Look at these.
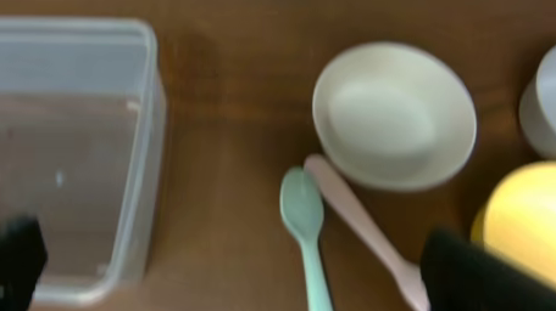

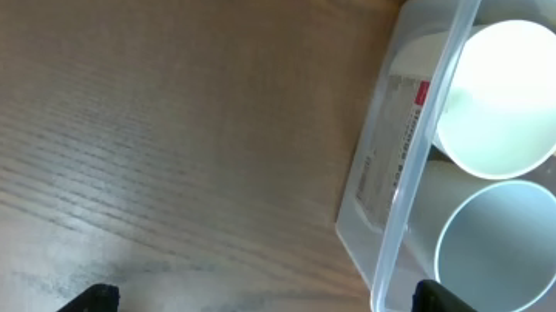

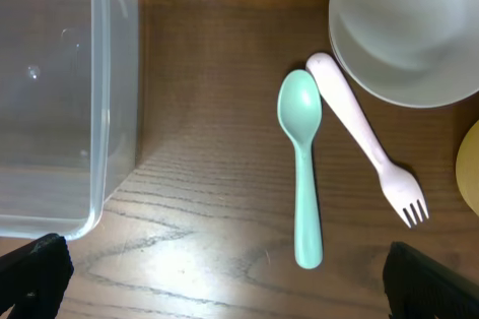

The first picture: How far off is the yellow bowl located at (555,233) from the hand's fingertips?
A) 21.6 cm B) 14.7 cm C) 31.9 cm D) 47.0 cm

C) 31.9 cm

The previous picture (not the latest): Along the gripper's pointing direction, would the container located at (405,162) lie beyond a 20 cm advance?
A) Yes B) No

B) No

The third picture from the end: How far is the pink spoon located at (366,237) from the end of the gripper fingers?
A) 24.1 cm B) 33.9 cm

A) 24.1 cm

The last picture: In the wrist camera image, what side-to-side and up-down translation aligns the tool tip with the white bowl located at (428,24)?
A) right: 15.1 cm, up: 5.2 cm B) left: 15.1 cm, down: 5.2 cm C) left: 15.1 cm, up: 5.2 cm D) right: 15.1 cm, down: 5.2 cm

A) right: 15.1 cm, up: 5.2 cm

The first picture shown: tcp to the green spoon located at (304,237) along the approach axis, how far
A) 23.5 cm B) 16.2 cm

B) 16.2 cm

